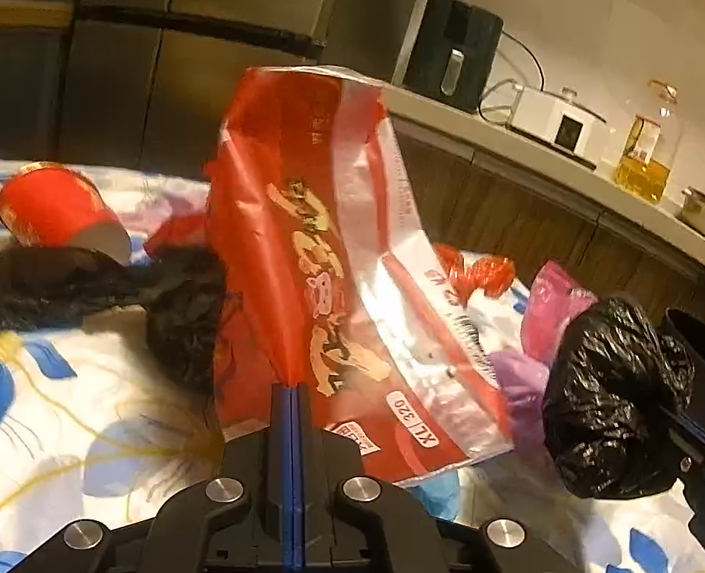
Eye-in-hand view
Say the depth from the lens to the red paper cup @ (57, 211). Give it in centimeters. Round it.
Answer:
22 cm
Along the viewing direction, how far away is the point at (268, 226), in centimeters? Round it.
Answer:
14 cm
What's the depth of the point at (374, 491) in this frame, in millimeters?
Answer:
81 mm
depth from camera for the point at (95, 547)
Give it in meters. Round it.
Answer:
0.06 m
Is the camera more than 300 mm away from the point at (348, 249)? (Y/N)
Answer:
N
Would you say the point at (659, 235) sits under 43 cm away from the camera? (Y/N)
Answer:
N
